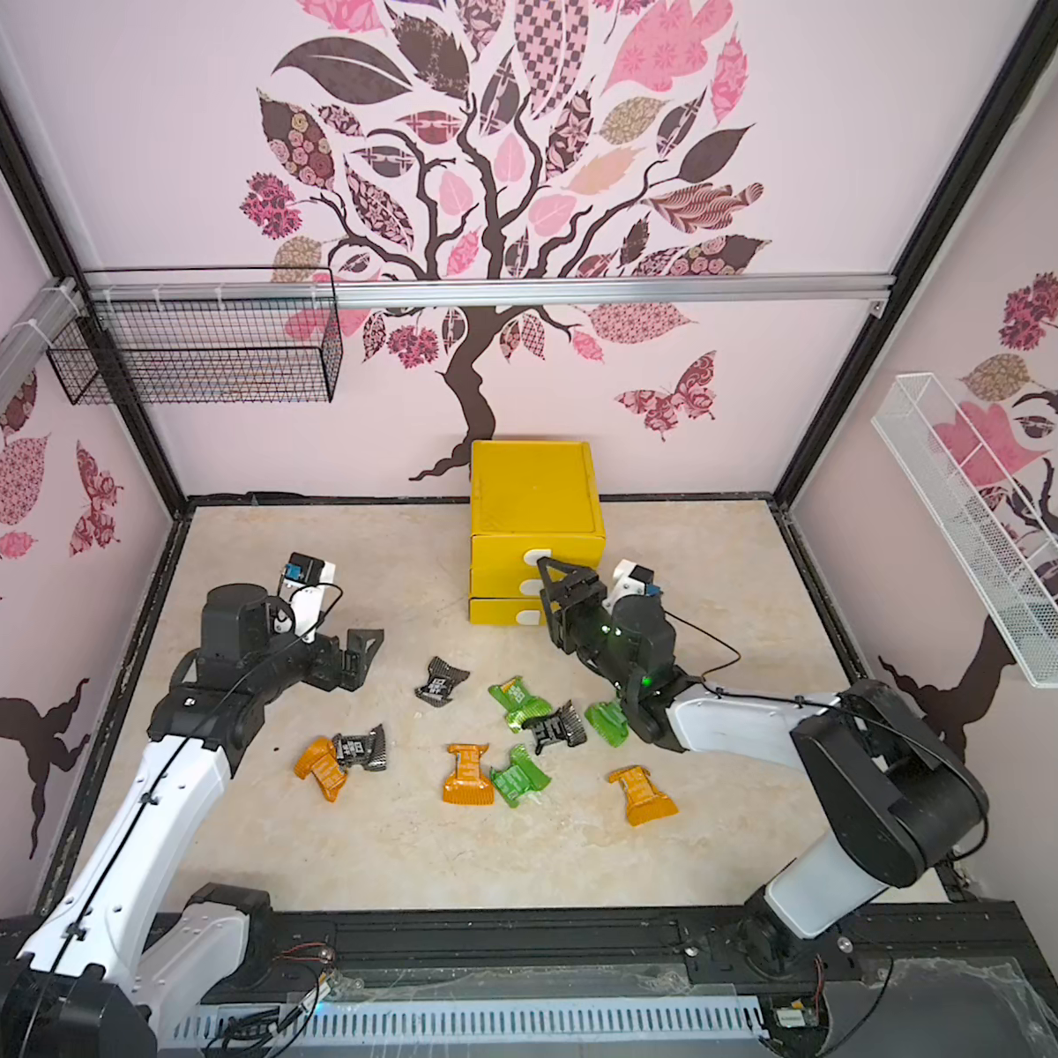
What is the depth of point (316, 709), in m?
0.98
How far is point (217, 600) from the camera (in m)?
0.60
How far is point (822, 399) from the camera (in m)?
1.11
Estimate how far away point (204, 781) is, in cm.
51.3
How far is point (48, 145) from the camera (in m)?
0.83
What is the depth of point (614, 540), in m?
1.17
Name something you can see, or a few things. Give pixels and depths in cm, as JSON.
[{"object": "white wire shelf basket", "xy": [964, 502], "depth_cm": 84.4}, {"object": "black wire basket", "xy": [108, 352], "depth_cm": 99.7}]
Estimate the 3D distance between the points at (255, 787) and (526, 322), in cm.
81.2
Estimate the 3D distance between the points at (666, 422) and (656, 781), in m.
0.63
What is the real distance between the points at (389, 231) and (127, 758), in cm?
84.1
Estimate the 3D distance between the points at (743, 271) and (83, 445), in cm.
102.3
